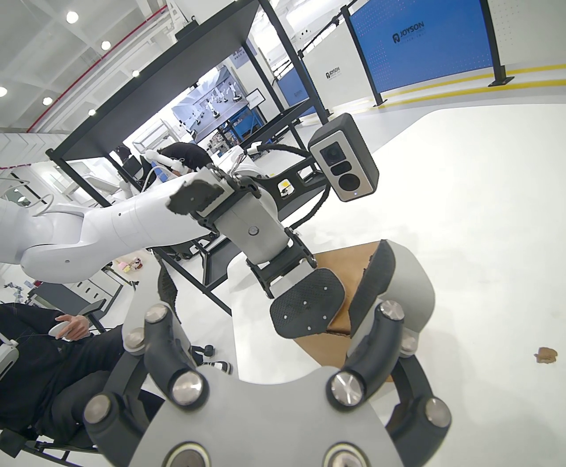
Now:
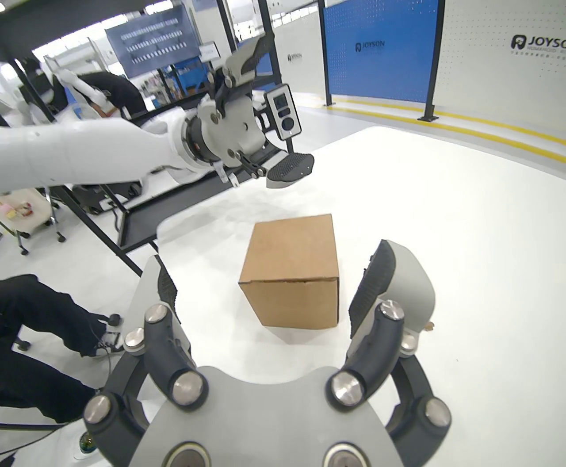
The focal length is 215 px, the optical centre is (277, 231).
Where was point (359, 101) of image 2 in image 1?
[413, 90]
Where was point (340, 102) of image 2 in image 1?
[392, 97]
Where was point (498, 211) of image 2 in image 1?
out of view
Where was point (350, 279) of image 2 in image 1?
hidden
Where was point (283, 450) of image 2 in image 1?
on the gripper
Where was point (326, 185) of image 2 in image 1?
[383, 194]
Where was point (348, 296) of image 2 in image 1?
[430, 329]
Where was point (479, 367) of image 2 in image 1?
out of view
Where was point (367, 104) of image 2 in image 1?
[422, 89]
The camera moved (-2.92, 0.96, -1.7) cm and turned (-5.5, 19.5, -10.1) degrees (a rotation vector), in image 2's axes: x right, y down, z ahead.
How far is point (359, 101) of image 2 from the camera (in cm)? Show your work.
Same point in image 1: (413, 90)
Lens distortion: too large to triangulate
Depth ≈ 252.4 cm
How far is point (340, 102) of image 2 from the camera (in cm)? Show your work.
Same point in image 1: (392, 97)
Lens distortion: too large to triangulate
Depth ≈ 271.8 cm
